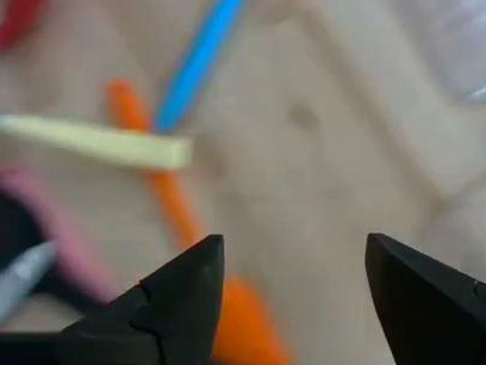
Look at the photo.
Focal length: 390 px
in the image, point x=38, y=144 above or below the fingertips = Above.
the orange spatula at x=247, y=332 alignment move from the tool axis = Left: 2 centimeters, down: 10 centimeters.
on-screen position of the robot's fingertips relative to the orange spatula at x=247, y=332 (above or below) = Above.
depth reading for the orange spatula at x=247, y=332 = 22 centimeters.
